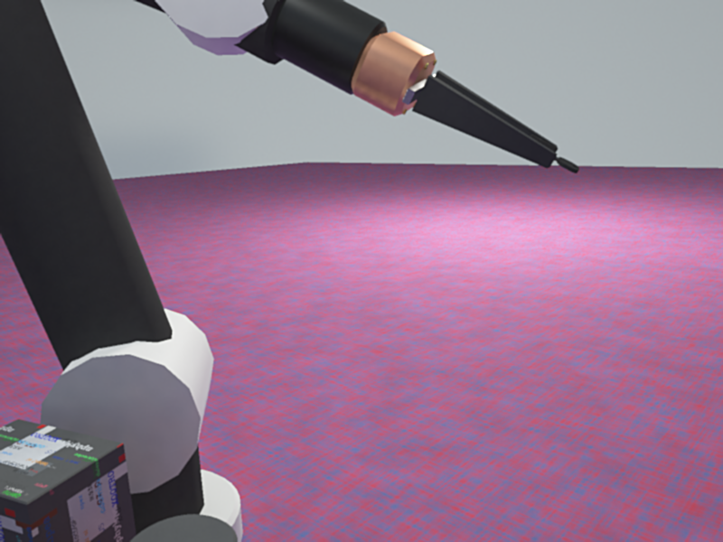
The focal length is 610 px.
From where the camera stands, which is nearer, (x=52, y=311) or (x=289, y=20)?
(x=52, y=311)

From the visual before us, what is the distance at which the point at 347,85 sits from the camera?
1.644 ft

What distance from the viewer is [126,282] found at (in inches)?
17.32

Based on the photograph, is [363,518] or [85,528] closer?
[85,528]

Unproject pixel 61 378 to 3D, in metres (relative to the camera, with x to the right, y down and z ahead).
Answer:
(-0.205, 0.073, 0.416)

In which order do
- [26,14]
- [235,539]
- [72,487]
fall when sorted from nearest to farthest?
1. [235,539]
2. [72,487]
3. [26,14]

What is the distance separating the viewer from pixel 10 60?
38.8cm

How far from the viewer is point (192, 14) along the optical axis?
1.556 ft

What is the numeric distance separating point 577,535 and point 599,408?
9.99 inches

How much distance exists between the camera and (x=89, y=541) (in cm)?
34.5

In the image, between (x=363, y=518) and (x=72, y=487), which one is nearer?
(x=72, y=487)

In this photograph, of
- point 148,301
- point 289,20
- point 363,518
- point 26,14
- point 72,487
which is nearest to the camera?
point 72,487

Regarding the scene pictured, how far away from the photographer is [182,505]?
0.482 m

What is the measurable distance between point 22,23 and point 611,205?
7.897 feet

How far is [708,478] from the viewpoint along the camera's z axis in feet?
1.935

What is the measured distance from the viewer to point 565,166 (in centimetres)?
48.8

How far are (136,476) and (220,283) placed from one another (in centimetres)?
100.4

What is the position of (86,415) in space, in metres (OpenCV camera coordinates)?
(-0.191, 0.101, 0.424)

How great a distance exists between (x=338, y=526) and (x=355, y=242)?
1.364m

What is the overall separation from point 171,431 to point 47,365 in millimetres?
620

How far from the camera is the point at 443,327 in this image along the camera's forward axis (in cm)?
105.6

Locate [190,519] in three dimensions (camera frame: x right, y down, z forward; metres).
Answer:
(-0.090, 0.130, 0.320)

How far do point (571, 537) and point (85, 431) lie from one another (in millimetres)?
396
